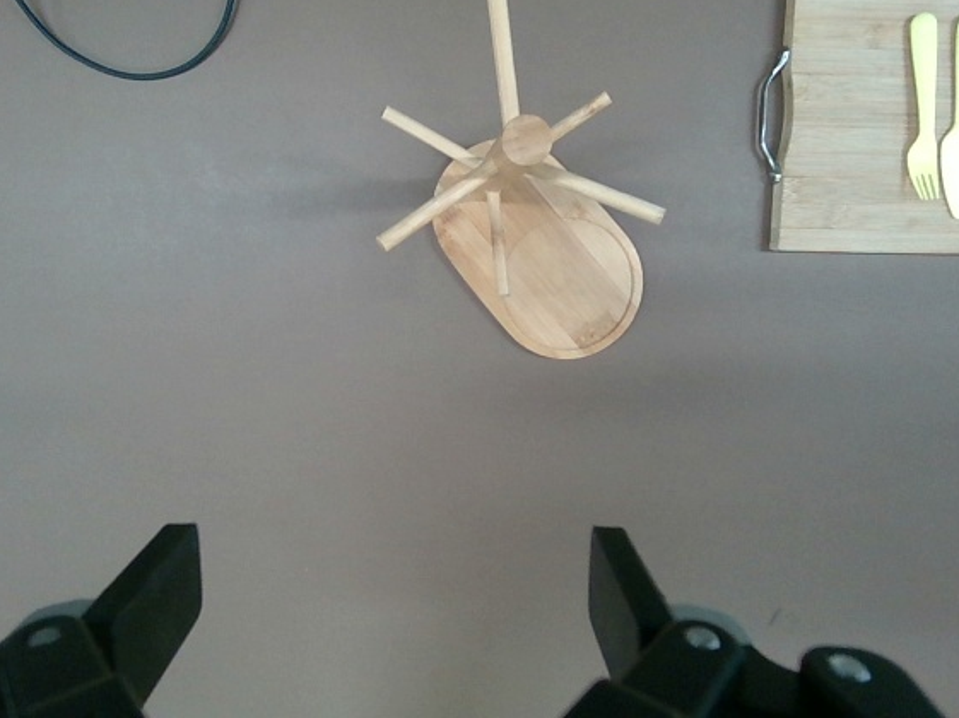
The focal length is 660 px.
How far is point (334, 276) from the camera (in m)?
0.609
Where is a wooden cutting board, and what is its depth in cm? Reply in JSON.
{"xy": [843, 195], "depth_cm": 58.8}
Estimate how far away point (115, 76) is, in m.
0.588
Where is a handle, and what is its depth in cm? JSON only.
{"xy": [922, 26], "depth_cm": 56.8}
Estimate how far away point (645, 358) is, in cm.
62.0
